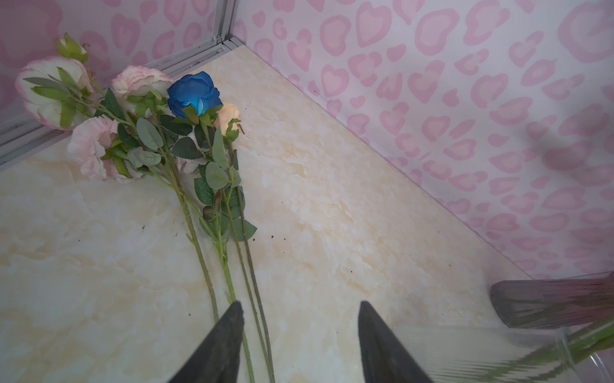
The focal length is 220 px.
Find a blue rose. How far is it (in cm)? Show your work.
Pixel: (194, 93)
Opposite edges: (169, 107), (213, 85)
Size in pixels = sqrt((213 - 169)**2 + (107 - 85)**2) = 49 px
Physical size ~ 6.1 cm
Distance from the camera = focal length * physical size / size in pixels = 220 * 6.1 / 49 = 27.4 cm
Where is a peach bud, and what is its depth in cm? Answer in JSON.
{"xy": [227, 116], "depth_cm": 33.5}
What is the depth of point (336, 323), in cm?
31.1
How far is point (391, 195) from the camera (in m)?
0.52
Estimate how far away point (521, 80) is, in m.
0.41
